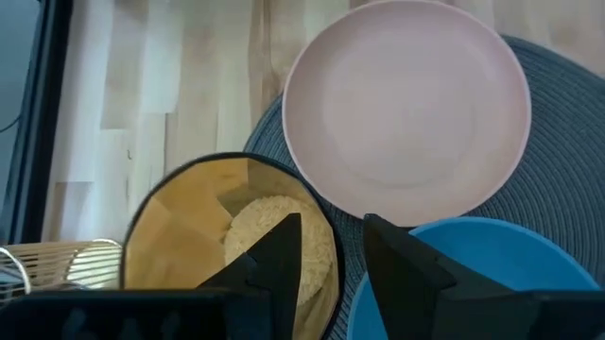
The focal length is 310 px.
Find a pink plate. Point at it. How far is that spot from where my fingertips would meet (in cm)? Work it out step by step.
Where the fingertips would meet: at (333, 226), depth ≈ 11.0 cm
Pink plate: at (406, 112), depth ≈ 26.9 cm
Forward = object depth − fingertip depth = 26.9 − 11.0 = 15.9 cm
Right of the fingertips ≈ 7.9 cm
Down from the fingertips ≈ -7.2 cm
Total distance = √(forward² + right² + down²) = √(15.9² + 7.9² + (-7.2)²) = 19.2 cm
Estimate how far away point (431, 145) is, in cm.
26.2
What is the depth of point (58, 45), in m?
0.344
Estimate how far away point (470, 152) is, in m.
0.256
